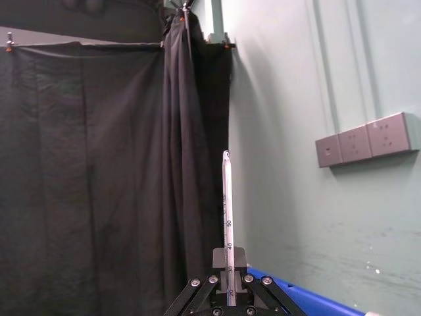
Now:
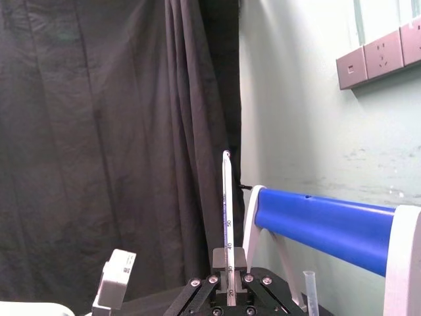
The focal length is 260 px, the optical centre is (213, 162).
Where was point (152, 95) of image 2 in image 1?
[146, 154]
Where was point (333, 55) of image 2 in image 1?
[312, 136]
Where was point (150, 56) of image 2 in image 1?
[147, 118]
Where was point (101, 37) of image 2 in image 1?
[102, 98]
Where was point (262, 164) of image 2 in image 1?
[248, 225]
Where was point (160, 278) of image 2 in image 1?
out of view
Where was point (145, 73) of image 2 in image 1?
[140, 133]
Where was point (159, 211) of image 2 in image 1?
[143, 271]
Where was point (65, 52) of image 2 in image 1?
[66, 110]
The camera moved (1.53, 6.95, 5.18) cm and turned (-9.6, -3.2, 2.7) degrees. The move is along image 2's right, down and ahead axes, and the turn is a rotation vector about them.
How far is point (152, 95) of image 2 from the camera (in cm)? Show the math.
In image 1: (146, 154)
Lens distortion: small
With the camera's turn undone = (146, 154) rotated by (9.6, 3.2, -2.7) degrees = (159, 113)
Disparity in y = 113 - 95 = 18 px
Pixels from centre = 113 - 162 = -49 px
Depth = (focal length × move down - pixels from centre × move ahead) / disparity = (260 × 6.95 - (-49) × 5.18) / 18 = (1807 - (-253.82)) / 18 = 2060.82 / 18 = 114.5 cm
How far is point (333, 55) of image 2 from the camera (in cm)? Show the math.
In image 1: (312, 136)
Lens distortion: small
With the camera's turn undone = (312, 136) rotated by (9.6, 3.2, -2.7) degrees = (330, 84)
Disparity in y = 84 - 55 = 29 px
Pixels from centre = 84 - 162 = -78 px
Depth = (focal length × move down - pixels from centre × move ahead) / disparity = (260 × 6.95 - (-78) × 5.18) / 29 = (1807 - (-404.04)) / 29 = 2211.04 / 29 = 76.2 cm
